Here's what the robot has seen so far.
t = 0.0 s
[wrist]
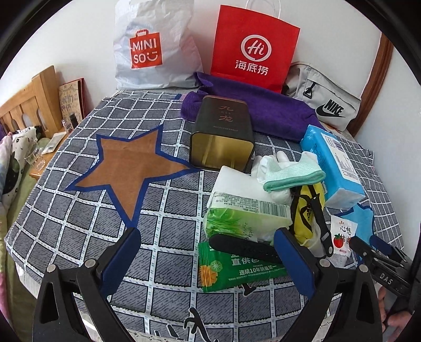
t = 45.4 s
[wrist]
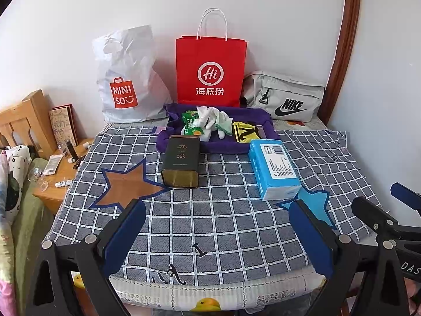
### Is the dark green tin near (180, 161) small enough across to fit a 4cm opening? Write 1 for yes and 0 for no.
0

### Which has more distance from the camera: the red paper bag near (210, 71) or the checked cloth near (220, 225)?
the red paper bag

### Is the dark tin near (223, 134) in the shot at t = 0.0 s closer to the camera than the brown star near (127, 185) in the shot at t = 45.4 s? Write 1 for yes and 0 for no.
1

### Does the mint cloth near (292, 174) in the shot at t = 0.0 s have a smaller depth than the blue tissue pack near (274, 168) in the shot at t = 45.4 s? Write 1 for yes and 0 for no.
1

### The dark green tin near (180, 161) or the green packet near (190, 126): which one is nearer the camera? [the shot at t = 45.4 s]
the dark green tin

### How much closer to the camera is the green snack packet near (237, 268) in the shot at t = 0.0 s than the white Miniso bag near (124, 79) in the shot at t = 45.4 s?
29.4cm

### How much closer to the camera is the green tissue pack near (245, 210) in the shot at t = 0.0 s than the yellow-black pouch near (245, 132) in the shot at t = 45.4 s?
40.6cm

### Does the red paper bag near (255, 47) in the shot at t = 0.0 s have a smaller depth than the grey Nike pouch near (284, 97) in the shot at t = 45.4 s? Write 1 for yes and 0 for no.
1

